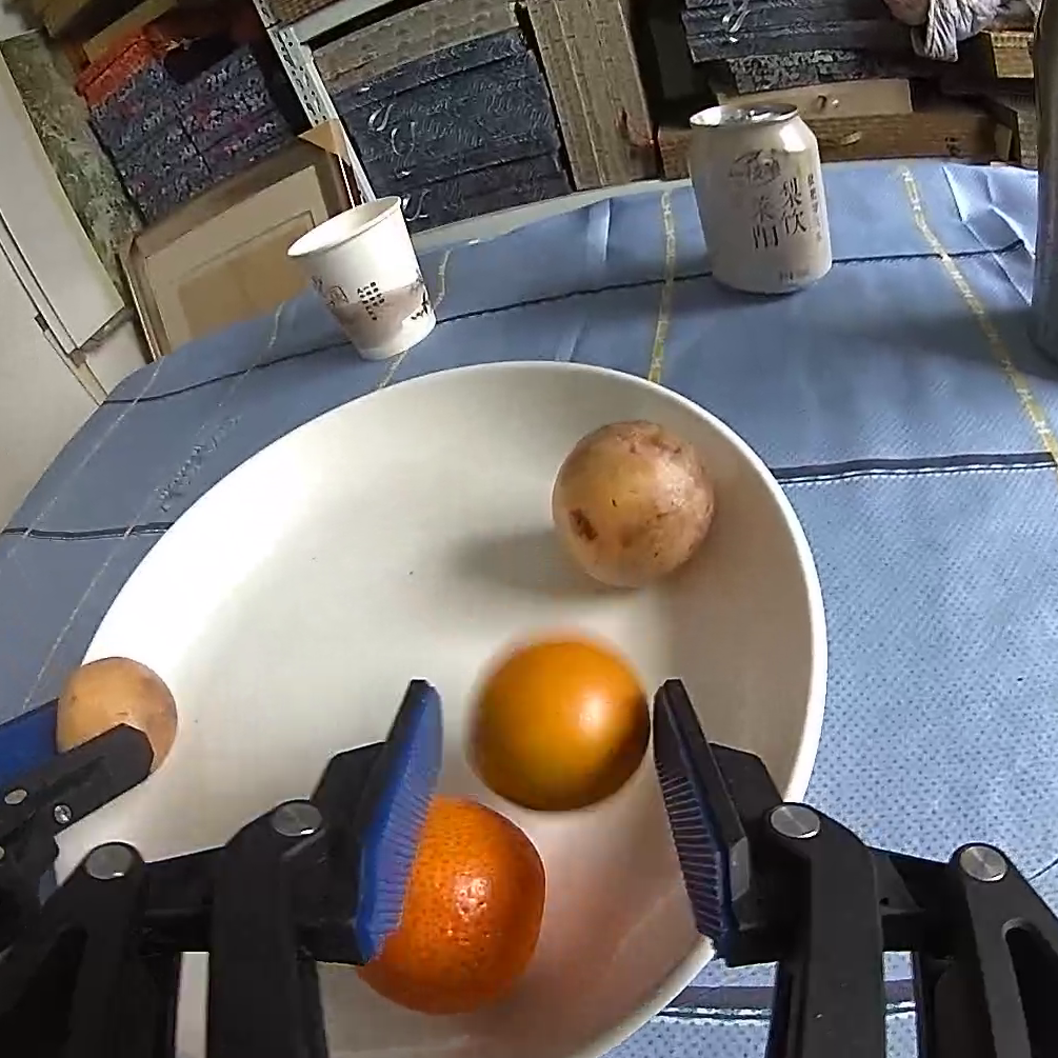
What's the distance to the pale fruit seen at <633, 500> from the camera position? Roughly is fine.
164 millimetres
Any idea how wide the pale fruit seen at <633, 500> is? Roughly is fine.
43 millimetres
Could you estimate how far the mandarin seen at <462, 906> is from the camera? Roughly is fine.
101 millimetres
Guess how far the white plate seen at <293, 543> is from the lens. Roughly is fine.
253 millimetres
